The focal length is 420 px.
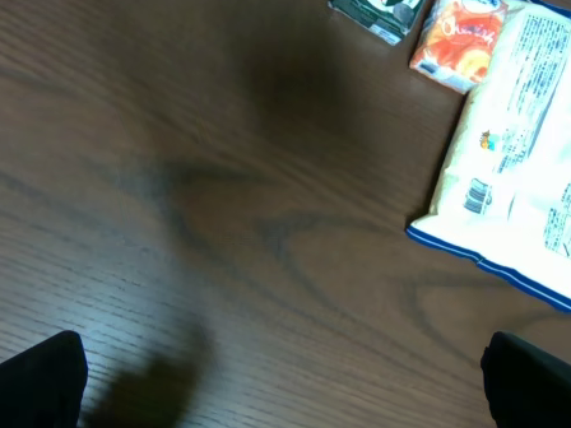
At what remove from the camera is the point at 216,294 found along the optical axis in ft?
0.927

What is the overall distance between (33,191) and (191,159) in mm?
101

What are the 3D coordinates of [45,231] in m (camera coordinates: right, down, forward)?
(-0.153, 0.011, 0.260)

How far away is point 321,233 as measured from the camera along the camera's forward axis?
302mm

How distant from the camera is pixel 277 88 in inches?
11.81

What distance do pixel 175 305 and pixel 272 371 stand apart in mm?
82

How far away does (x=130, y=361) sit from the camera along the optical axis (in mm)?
268

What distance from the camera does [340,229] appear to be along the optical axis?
30.6cm

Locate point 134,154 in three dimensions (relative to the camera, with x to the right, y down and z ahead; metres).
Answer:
(-0.101, -0.040, 0.275)

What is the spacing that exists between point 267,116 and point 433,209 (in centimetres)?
13.9

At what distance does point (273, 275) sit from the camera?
292 millimetres

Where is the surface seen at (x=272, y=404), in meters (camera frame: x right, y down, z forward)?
(-0.009, 0.133, 0.288)

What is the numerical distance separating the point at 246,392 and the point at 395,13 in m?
0.290

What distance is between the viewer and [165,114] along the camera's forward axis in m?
0.281

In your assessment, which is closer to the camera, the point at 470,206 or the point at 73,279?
the point at 73,279

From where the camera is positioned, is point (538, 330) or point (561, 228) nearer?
point (561, 228)

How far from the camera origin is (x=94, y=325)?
26.4 centimetres

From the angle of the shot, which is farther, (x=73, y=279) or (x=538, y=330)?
(x=538, y=330)

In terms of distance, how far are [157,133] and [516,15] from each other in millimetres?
285

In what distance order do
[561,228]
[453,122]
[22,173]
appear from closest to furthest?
[22,173] < [561,228] < [453,122]

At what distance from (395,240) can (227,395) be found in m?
0.165

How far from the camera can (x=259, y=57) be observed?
11.74 inches

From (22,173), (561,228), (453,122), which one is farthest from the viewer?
(453,122)
